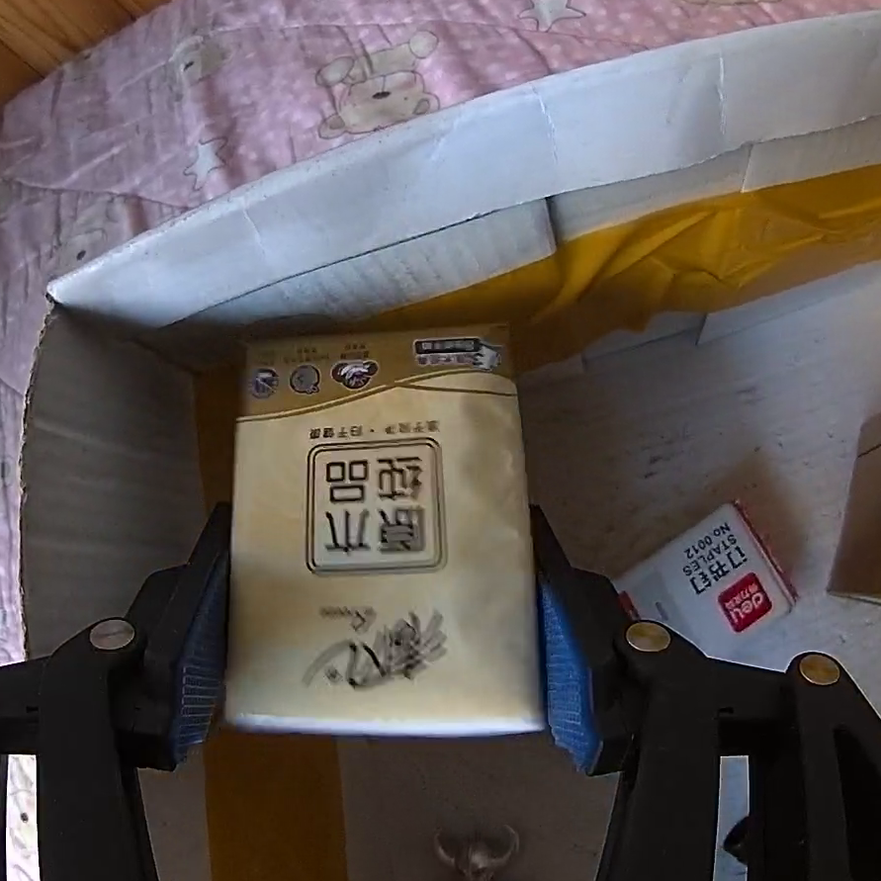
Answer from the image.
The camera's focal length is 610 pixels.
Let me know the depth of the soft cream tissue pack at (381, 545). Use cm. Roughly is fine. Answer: 9
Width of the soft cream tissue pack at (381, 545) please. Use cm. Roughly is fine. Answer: 5
